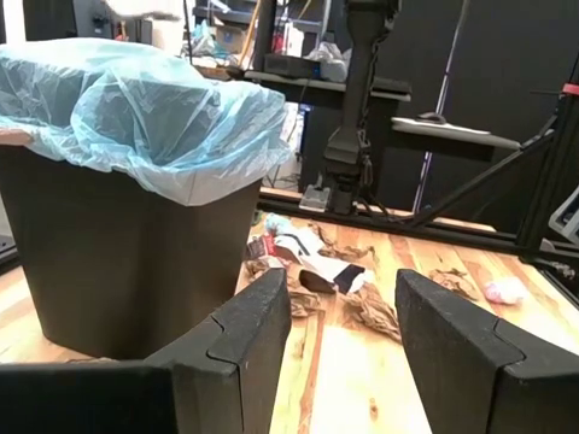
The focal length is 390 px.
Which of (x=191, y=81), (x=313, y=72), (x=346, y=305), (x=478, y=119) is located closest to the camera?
(x=191, y=81)

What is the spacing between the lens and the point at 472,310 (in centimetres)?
7.6

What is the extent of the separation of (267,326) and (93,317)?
295 mm

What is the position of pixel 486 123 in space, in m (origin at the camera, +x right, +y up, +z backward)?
(0.839, 0.398, -1.618)

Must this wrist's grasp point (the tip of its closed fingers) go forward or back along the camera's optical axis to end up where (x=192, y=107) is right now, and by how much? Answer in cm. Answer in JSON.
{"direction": "forward", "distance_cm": 14.0}

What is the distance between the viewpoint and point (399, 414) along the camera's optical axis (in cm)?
32.0

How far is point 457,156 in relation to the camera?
101.3cm

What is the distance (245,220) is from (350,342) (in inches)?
6.61

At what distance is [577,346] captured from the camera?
0.45 metres

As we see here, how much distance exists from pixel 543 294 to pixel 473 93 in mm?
1280

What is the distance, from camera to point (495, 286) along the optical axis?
534mm

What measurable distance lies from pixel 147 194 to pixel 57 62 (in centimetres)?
9.5

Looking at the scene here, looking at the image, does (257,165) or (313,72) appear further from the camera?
(313,72)

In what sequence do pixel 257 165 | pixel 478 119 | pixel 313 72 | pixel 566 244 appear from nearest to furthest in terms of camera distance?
pixel 257 165
pixel 566 244
pixel 313 72
pixel 478 119

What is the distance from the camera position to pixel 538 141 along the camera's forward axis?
689mm

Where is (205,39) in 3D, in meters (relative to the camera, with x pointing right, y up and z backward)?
(-0.499, 1.064, -2.371)

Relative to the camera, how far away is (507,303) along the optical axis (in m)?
0.52

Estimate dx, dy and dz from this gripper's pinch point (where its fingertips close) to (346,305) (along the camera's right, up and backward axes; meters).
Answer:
(0.054, -0.087, -0.363)

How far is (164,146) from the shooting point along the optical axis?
24.7 cm

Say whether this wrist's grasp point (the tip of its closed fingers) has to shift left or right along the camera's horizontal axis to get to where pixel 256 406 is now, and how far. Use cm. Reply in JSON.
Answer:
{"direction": "left", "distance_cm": 2.2}

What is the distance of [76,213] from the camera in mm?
276

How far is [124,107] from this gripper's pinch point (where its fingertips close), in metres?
0.19

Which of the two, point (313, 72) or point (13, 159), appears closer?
point (13, 159)

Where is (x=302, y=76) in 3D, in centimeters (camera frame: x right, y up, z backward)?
(3.6, 39.4, -109.9)

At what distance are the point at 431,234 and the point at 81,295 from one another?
24.16 inches

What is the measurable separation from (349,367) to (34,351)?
0.28m

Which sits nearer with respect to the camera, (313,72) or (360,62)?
(360,62)
